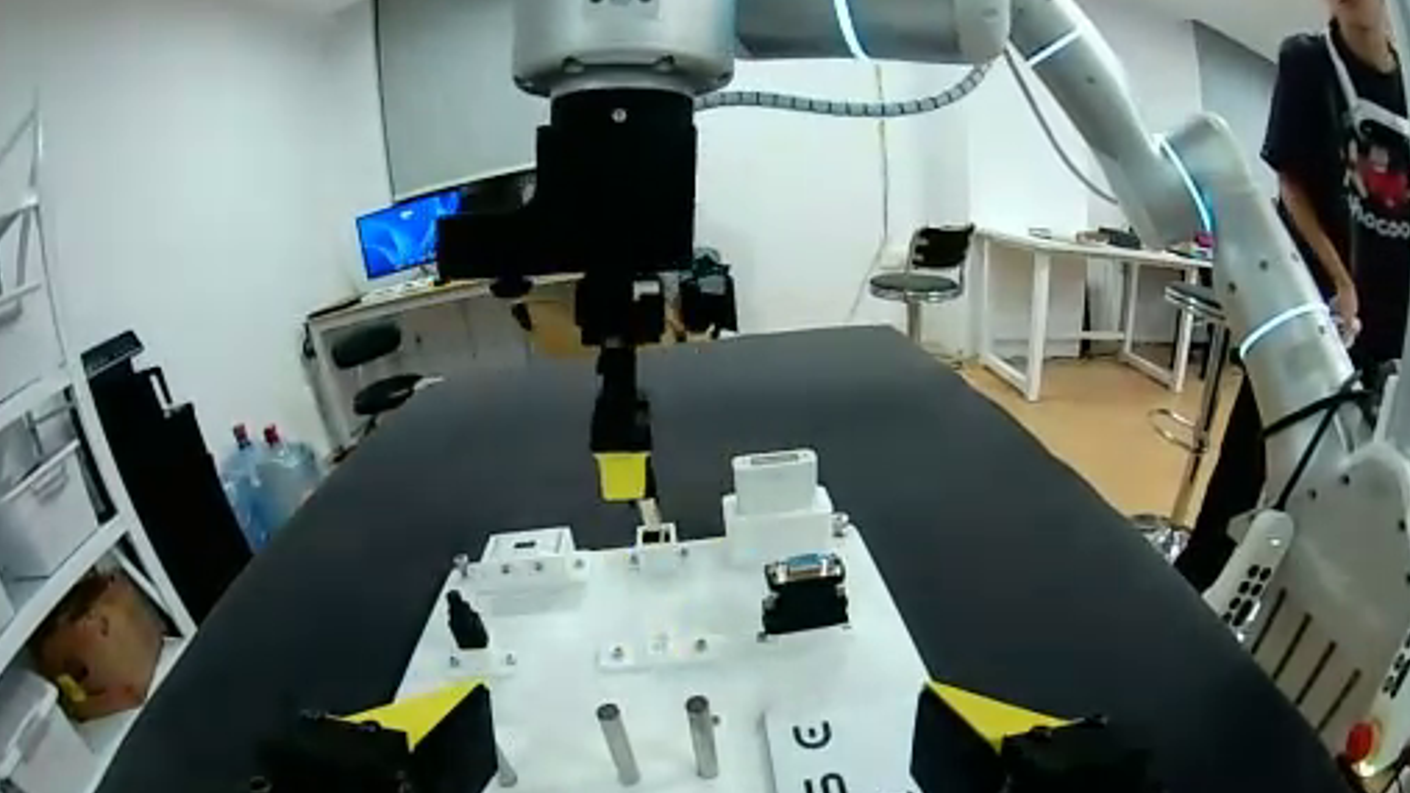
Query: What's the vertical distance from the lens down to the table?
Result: 200 millimeters
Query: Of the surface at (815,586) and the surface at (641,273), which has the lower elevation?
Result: The surface at (815,586)
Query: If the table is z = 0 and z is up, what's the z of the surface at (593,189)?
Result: 209 millimeters
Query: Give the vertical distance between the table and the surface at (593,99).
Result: 247 millimeters
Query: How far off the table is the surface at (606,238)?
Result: 189 millimeters
